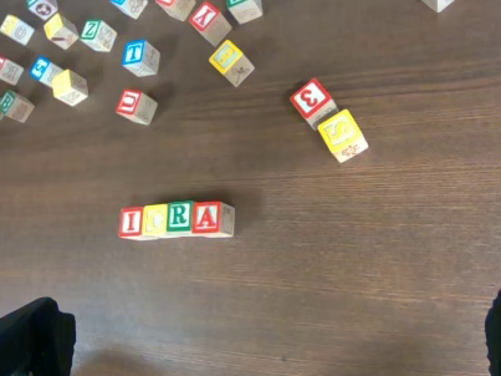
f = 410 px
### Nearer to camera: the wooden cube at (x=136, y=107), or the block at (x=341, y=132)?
block

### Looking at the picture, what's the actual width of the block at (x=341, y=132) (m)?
0.030

